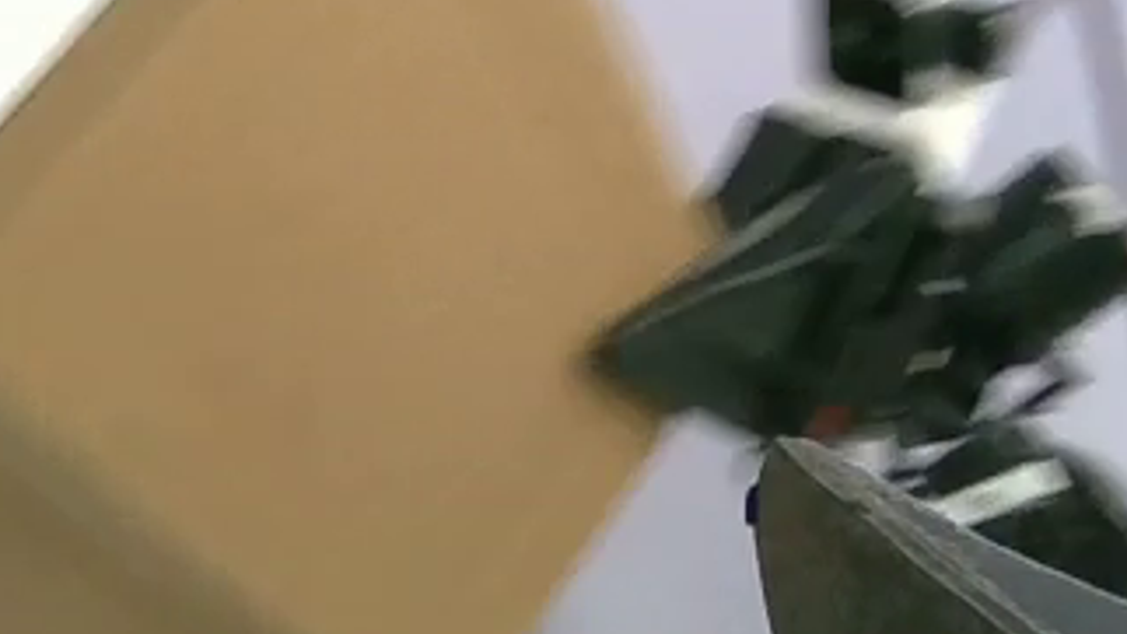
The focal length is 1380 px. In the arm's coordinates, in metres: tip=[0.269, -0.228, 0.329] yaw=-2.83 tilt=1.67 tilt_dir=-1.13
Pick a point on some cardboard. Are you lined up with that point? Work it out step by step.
Cardboard: pixel (278, 267)
Where the gripper would land, going straight down: below the picture
Offset right in the picture ≈ 0.044 m
Offset up in the picture ≈ 0.117 m
Picture right, in the arm's axes = (cos(yaw), sin(yaw)) = (cos(-2.83), sin(-2.83)) = (-0.952, -0.307)
Picture up, in the arm's axes = (-sin(yaw), cos(yaw)) = (0.307, -0.952)
Move = offset right × picture right + offset up × picture up = 0.044 × (-0.952, -0.307) + 0.117 × (0.307, -0.952) = (-0.006, -0.125) m
New position = tip + move = (0.269, -0.228) + (-0.006, -0.125) = (0.263, -0.353) m
Length of the move = √((-0.006)² + (-0.125)²) = 0.125 m
Lined up (within 0.02 m)? 0.125 ≥ 0.02, so no
